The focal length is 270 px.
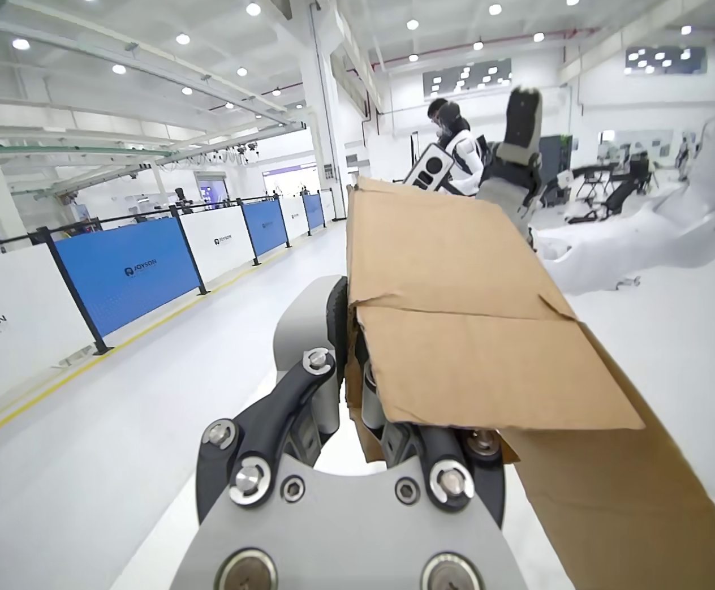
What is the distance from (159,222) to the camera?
301.3 cm

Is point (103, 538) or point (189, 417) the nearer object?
point (103, 538)

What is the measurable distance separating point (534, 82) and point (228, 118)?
32.544ft

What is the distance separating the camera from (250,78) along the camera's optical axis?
25.571 ft

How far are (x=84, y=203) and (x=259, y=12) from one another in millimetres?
6556

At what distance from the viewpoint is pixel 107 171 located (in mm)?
6571

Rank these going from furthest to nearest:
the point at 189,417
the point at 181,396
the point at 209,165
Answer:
the point at 209,165
the point at 181,396
the point at 189,417

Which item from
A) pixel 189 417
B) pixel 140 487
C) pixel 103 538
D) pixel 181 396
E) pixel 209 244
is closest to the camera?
pixel 103 538

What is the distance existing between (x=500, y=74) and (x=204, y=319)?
38.265 ft

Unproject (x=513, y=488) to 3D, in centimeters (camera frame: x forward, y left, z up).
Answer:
(35.5, -21.4, -26.4)

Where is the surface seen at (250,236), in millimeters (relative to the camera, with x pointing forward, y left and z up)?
(4603, 1836, 1014)

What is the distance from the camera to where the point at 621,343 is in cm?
155.8

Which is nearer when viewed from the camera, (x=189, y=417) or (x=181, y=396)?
(x=189, y=417)

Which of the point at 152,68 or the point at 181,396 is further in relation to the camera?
the point at 152,68

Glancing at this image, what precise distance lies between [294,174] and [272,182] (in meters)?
0.705

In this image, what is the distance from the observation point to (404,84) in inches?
375.01

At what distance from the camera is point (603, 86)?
25.114 feet

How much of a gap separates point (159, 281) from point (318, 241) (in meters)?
3.533

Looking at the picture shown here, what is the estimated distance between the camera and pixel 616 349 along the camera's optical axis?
59.62 inches

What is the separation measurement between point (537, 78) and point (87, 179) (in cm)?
1372.0

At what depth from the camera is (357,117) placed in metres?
9.730

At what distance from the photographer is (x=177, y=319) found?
9.368 ft

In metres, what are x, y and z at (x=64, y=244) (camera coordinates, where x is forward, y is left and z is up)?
(2.068, 2.489, 0.434)
